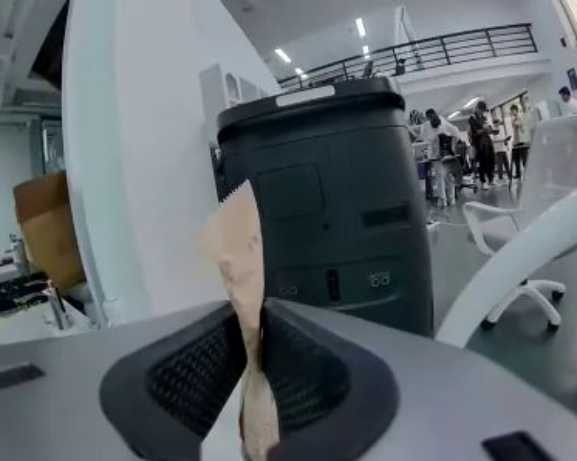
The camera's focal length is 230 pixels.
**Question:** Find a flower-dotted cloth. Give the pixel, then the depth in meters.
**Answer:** The camera can't see the flower-dotted cloth from here.

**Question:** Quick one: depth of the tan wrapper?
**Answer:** It's about 0.100 meters away.

